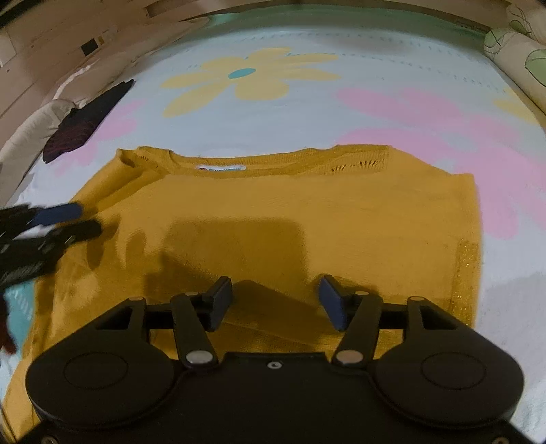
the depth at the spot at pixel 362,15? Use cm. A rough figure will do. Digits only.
50
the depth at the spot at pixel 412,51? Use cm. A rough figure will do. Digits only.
34
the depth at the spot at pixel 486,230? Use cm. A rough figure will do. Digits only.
15
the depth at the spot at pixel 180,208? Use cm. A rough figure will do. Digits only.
20
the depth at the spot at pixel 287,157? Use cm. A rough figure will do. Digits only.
21
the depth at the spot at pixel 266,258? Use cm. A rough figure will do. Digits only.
16
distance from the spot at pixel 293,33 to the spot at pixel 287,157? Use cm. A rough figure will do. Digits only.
44
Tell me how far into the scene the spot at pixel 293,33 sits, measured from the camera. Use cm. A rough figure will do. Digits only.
45
